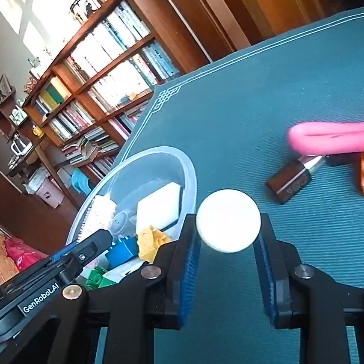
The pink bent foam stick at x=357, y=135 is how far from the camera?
15.9cm
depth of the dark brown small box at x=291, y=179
20.1cm
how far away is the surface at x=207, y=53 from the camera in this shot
122.6cm
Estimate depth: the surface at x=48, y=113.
197.0cm
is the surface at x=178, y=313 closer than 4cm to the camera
Nope
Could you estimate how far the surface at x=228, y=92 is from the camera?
40.0cm
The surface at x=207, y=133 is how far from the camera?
36.3cm
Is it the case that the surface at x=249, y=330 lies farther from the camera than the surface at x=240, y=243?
Yep
